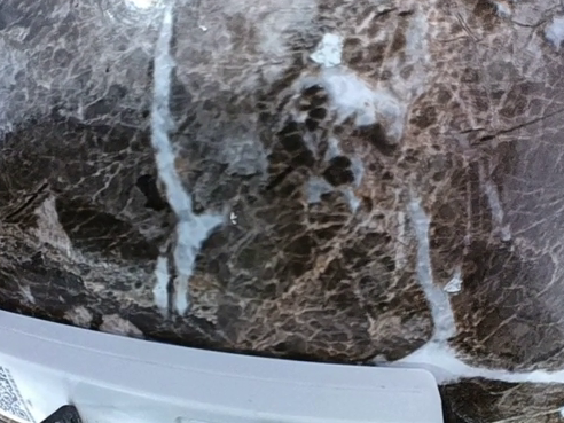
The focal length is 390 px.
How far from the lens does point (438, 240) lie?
77 millimetres

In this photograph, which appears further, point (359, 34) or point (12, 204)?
point (12, 204)

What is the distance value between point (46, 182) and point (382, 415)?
0.096 m

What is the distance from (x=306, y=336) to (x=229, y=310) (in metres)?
0.019

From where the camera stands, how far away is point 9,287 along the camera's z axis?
0.101m

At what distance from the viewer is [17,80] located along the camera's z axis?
0.075 meters

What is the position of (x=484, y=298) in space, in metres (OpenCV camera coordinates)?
(0.046, 0.019, 0.080)

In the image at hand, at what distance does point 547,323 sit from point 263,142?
8.1 cm

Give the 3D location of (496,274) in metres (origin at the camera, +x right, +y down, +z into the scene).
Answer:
(0.048, 0.013, 0.078)

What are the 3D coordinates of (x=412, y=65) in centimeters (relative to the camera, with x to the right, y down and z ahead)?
(2.4, -2.6, 6.5)

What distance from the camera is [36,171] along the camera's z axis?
0.275 ft

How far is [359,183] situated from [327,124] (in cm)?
1.3

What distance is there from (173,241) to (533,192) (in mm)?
79

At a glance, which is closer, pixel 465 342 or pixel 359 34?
pixel 359 34

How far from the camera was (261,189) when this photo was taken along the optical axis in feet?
0.256

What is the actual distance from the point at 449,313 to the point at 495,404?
0.039 meters

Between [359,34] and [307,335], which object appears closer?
[359,34]

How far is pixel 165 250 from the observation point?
3.41 inches

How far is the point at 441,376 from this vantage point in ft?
0.296

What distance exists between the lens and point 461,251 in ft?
0.253

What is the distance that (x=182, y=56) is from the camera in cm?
7.0
